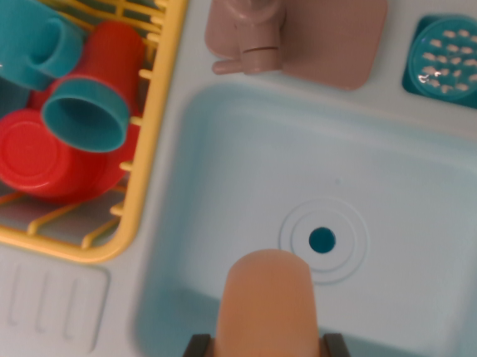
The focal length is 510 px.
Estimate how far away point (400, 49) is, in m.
0.263
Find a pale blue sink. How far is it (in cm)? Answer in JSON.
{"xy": [415, 191], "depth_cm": 33.4}
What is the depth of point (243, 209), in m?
0.339
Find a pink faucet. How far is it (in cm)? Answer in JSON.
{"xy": [253, 26], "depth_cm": 21.3}
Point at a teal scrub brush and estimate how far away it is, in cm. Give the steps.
Position in the image: (451, 56)
Opposite edges: (441, 99), (461, 17)
Apparent size = sqrt((461 - 441)^2 + (99 - 17)^2) = 84 px
Physical size ≈ 4.1 cm
Distance = focal length * physical size / apparent size = 510 * 4.1 / 84 = 24.9 cm
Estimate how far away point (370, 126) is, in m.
0.312
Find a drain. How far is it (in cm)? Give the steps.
Position in the image: (322, 241)
Opposite edges: (312, 231), (331, 249)
Apparent size = sqrt((331 - 312)^2 + (249 - 231)^2) = 26 px
Physical size ≈ 1.7 cm
Distance = focal length * physical size / apparent size = 510 * 1.7 / 26 = 33.3 cm
